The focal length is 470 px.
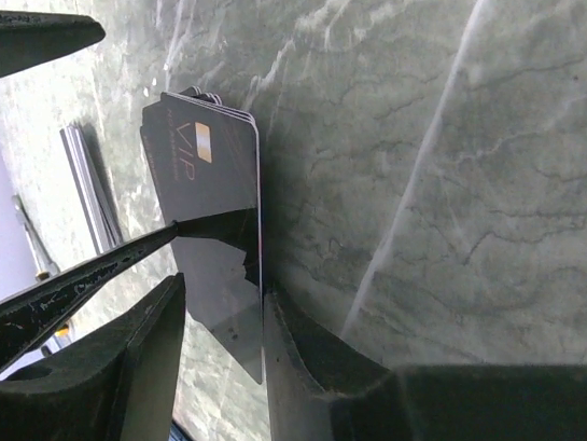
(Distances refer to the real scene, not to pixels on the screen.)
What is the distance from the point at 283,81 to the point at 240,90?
0.81 inches

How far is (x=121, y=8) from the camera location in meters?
0.184

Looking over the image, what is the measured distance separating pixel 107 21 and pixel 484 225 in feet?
0.599

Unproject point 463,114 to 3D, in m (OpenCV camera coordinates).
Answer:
(0.030, -0.019, 0.086)

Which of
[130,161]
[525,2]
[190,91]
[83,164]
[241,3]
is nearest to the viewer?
[525,2]

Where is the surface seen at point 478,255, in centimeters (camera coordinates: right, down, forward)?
(3.4, 0.6, 9.2)

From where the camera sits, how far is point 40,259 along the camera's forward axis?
23.46 inches

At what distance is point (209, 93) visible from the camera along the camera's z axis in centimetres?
14.8

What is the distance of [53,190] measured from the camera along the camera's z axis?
40.5 centimetres

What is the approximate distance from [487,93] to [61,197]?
1.254ft

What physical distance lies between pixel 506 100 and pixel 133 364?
0.075 metres

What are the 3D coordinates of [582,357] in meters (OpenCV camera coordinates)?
(0.047, 0.023, 0.082)

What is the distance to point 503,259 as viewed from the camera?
88mm

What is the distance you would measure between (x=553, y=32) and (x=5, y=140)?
26.00 inches

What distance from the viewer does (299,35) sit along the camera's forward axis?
11.1cm

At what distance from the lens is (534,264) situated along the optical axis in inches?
3.31

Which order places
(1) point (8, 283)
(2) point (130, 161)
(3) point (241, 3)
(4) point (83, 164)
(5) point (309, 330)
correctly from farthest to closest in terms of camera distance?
(1) point (8, 283) → (4) point (83, 164) → (2) point (130, 161) → (3) point (241, 3) → (5) point (309, 330)

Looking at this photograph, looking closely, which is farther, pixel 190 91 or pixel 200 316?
pixel 200 316

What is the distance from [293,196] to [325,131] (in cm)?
2.4

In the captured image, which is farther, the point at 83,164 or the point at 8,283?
the point at 8,283

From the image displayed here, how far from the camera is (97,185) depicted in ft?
0.880

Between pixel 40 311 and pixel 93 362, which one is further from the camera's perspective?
pixel 40 311

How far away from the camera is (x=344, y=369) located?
78mm
